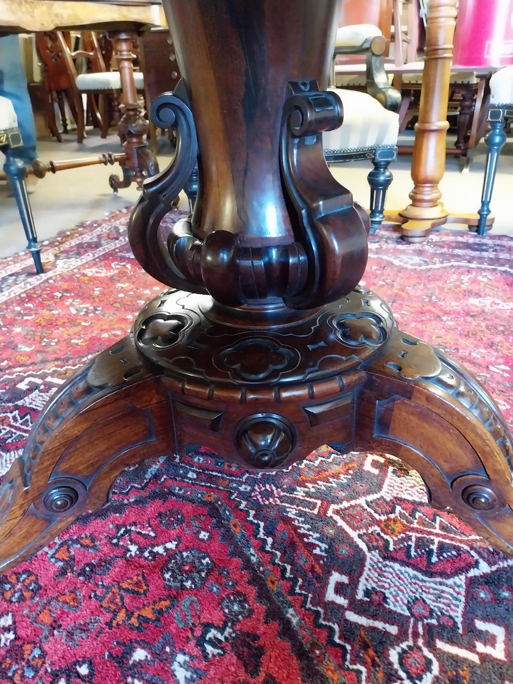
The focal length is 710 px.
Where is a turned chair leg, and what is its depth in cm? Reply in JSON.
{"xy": [492, 163], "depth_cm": 229.1}
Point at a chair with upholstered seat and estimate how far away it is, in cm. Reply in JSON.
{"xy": [366, 116], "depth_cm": 209.2}
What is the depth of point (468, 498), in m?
1.166
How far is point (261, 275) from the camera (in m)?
1.138
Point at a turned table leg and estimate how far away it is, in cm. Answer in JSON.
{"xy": [130, 118], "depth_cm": 272.6}
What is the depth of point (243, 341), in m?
1.182
